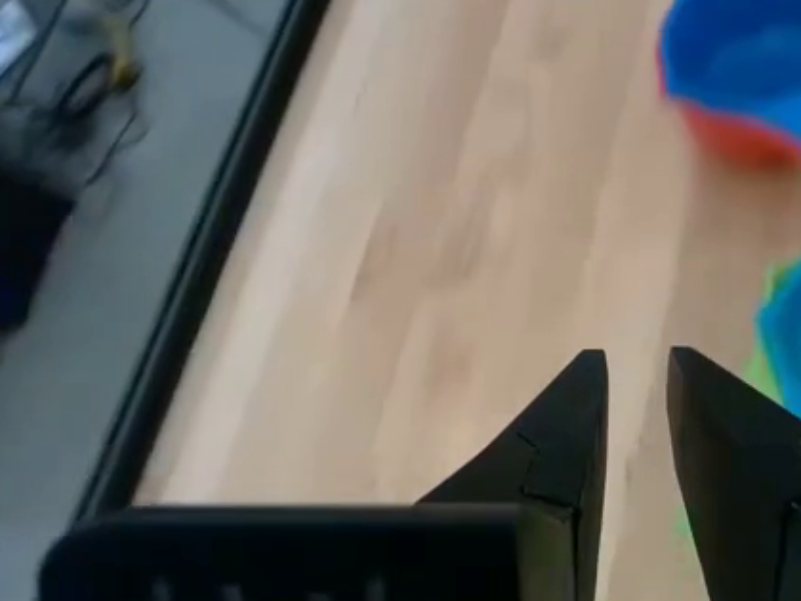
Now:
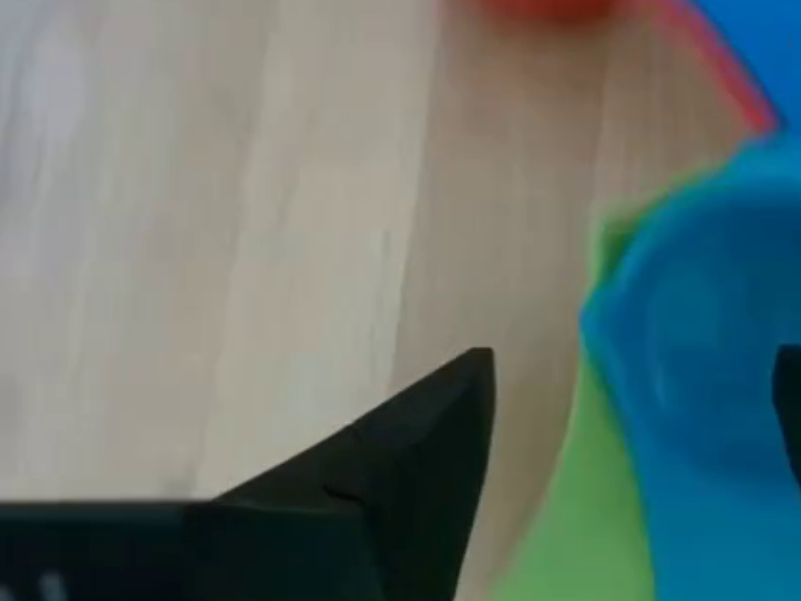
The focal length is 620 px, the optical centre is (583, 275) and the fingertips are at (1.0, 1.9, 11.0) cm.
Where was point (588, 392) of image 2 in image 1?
[761, 362]
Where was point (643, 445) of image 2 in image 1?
[793, 390]
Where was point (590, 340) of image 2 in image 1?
[759, 333]
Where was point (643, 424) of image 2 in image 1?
[794, 379]
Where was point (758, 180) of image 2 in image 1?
out of view
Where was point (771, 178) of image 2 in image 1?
out of view
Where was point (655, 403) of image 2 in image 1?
out of view
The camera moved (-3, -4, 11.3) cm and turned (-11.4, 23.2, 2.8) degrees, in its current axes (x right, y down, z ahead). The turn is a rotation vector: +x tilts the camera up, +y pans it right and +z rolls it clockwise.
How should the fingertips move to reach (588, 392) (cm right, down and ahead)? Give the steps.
Match in image 1: (761, 362)
Lens distortion: small
Without the rotation = (761, 362) rotated by (11.4, -23.2, -2.8) degrees = (505, 233)
Shift in y = 233 − 392 = -159 px
Pixels from centre = 233 − 275 = -42 px
Depth = (focal length × move down − pixels from centre × move ahead) ÷ shift = (620 × (-4) − (-42) × 11.3) ÷ (-159) = (-2480 − (-474.6)) ÷ (-159) = -2005.4 ÷ (-159) = 12.6 cm
Right of the camera = (x − centre x) × depth ÷ focal length = (588 − 583) × 12.6 ÷ 620 = 0.1 cm
Down from the camera = (y − centre y) × depth ÷ focal length = (392 − 275) × 12.6 ÷ 620 = 2.4 cm
Offset = (right, down, depth) − fingertips = (0.1, 2.4, 12.6) − (1.0, 1.9, 11.0) = (-0.9, 0.5, 1.6) cm
Is that point where the fingertips would close? maybe
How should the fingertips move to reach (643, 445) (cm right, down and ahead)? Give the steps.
Match in image 1: (793, 390)
Lens distortion: small
Without the rotation = (793, 390) rotated by (11.4, -23.2, -2.8) degrees = (535, 257)
Shift in y = 257 − 445 = -188 px
Pixels from centre = 257 − 275 = -18 px
Depth = (focal length × move down − pixels from centre × move ahead) ÷ shift = (620 × (-4) − (-18) × 11.3) ÷ (-188) = (-2480 − (-203.4)) ÷ (-188) = -2276.6 ÷ (-188) = 12.1 cm
Right of the camera = (x − centre x) × depth ÷ focal length = (643 − 583) × 12.1 ÷ 620 = 1.2 cm
Down from the camera = (y − centre y) × depth ÷ focal length = (445 − 275) × 12.1 ÷ 620 = 3.3 cm
Offset = (right, down, depth) − fingertips = (1.2, 3.3, 12.1) − (1.0, 1.9, 11.0) = (0.2, 1.4, 1.1) cm
Is that point where the fingertips would close? maybe
